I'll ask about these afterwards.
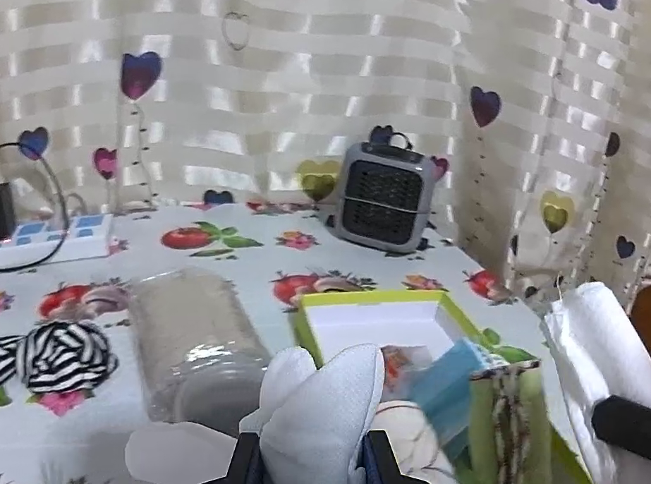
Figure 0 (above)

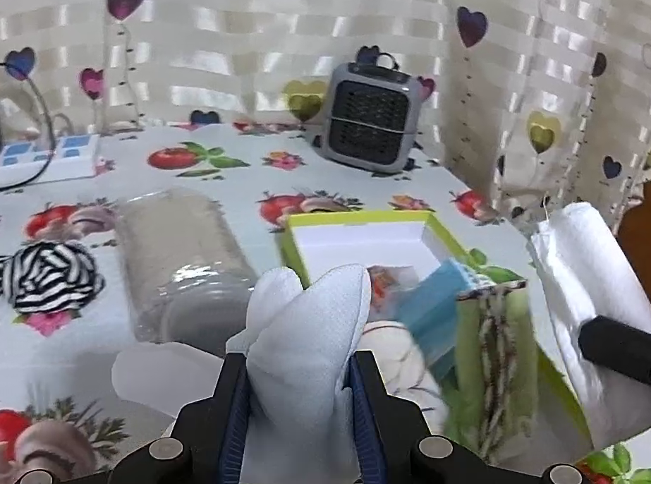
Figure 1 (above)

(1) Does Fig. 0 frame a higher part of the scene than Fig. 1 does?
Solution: Yes.
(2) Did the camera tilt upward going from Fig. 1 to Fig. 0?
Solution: Yes.
